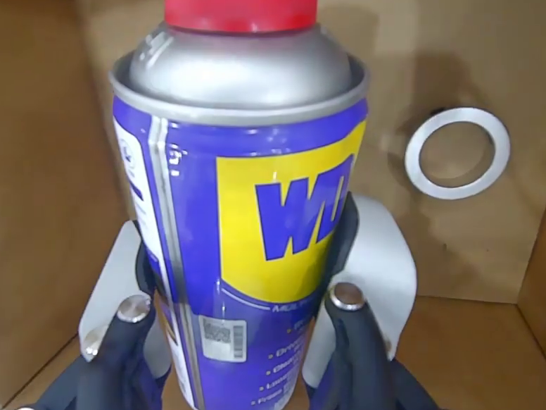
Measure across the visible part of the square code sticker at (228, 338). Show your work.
Actual size ≈ 1.4 cm
Edge pixels: (201, 338), (246, 338)
Size in the image = 246 - 201 = 45 px
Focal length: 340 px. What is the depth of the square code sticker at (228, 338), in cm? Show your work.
Depth = focal length * actual size / size in the image = 340 * 1.4 / 45 = 10.6 cm
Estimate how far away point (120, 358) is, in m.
0.074
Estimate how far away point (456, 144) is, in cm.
18.3
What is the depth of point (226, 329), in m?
0.100
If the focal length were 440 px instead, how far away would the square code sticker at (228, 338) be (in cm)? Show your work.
Depth = focal length * actual size / size in the image = 440 * 1.4 / 45 = 13.7 cm
